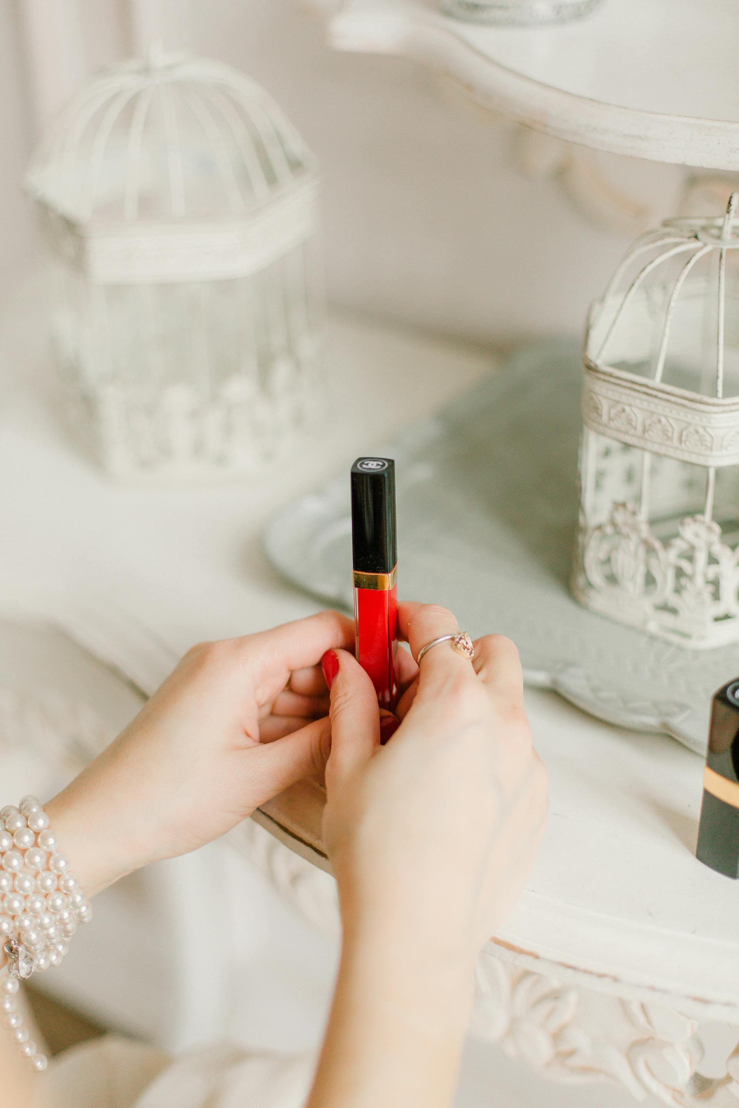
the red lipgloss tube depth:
58.6 cm.
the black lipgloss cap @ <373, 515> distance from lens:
56.5 cm.
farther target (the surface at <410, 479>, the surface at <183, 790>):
The surface at <410, 479>.
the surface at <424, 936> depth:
51.4 cm.
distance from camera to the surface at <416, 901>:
51.5 cm.
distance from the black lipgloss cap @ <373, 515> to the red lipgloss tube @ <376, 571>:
3.0 cm.
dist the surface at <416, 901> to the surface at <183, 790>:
12.9 cm.
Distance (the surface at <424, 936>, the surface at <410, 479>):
38.5 cm.
